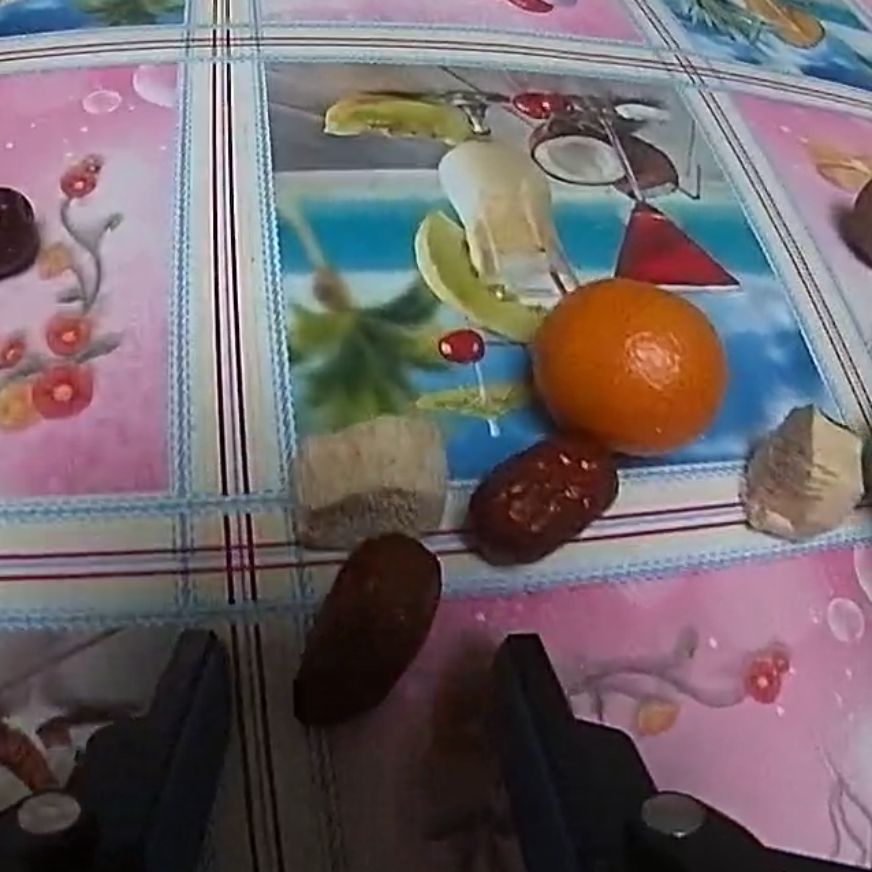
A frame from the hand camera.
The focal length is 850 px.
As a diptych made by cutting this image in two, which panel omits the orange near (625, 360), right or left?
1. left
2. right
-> 1
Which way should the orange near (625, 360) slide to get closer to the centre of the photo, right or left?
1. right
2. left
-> 2
